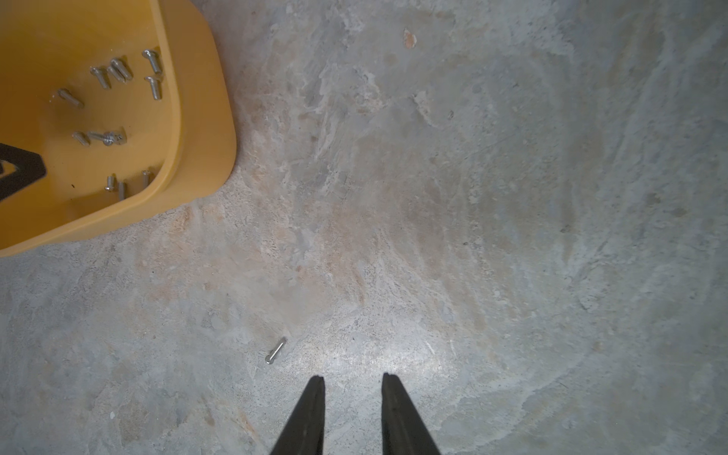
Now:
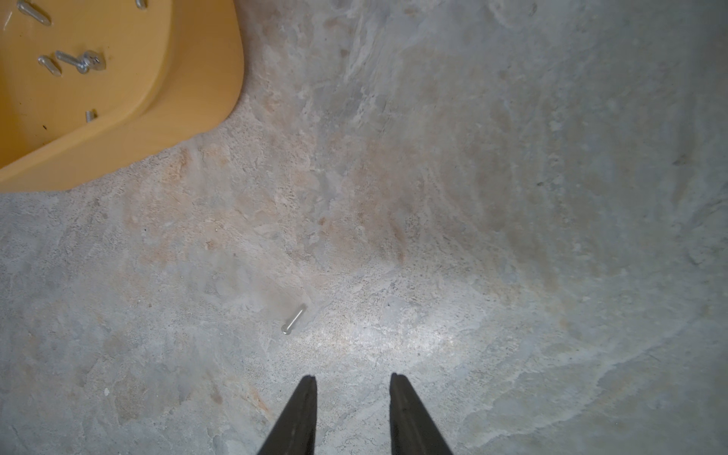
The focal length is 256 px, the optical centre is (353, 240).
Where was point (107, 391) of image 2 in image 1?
[113, 415]
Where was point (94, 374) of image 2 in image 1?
[102, 398]
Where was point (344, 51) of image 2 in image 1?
[313, 137]
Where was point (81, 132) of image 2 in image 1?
[109, 211]
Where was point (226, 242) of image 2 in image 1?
[220, 284]
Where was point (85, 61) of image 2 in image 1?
[110, 138]
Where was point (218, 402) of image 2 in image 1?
[211, 424]
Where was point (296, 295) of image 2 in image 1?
[278, 330]
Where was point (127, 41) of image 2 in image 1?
[144, 122]
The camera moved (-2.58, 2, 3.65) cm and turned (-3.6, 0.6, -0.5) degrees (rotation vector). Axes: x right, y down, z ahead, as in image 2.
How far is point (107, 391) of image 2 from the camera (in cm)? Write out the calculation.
Same point in image 1: (113, 415)
Lens distortion: small, but non-square pixels can throw off triangulation
Estimated depth: about 26.2 cm
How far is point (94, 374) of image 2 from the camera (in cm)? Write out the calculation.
Same point in image 1: (102, 398)
Lens distortion: small, but non-square pixels can throw off triangulation
Estimated depth: about 26.4 cm
